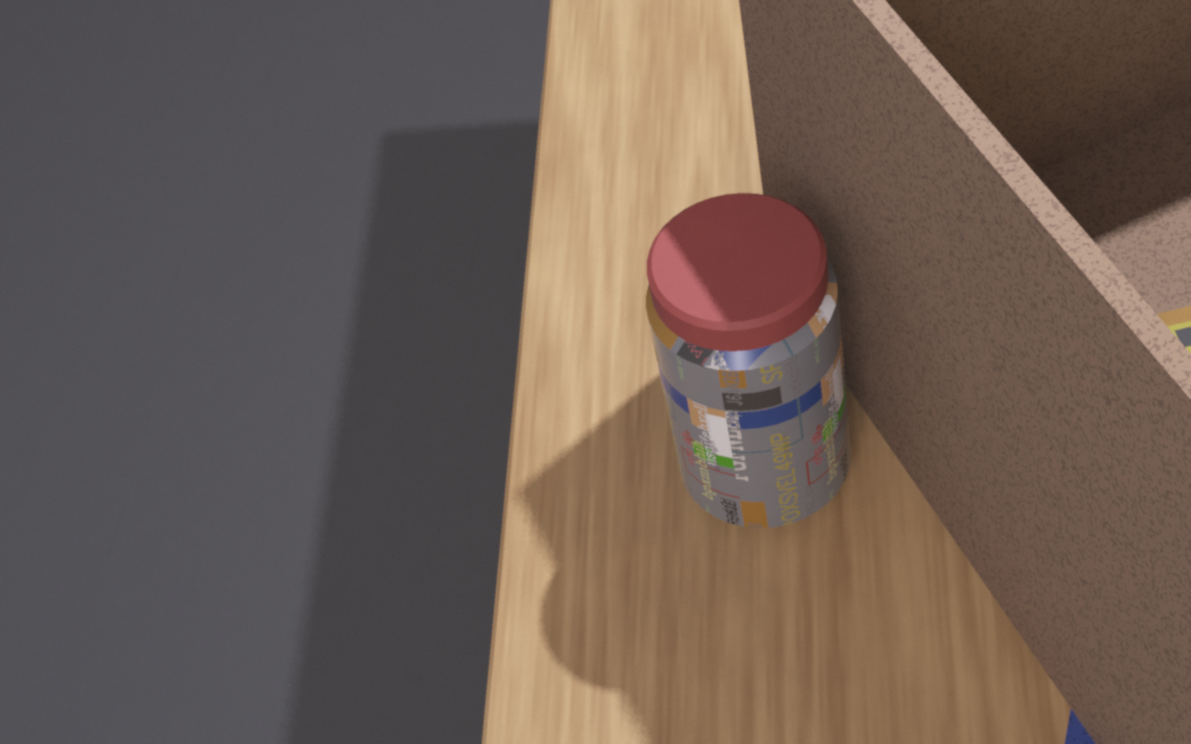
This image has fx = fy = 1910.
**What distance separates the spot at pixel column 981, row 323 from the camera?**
0.575 metres

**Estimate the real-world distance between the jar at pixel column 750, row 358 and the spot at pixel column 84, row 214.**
1.478 metres

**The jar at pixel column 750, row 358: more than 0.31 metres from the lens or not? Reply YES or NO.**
YES

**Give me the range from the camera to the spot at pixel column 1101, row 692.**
0.616 metres

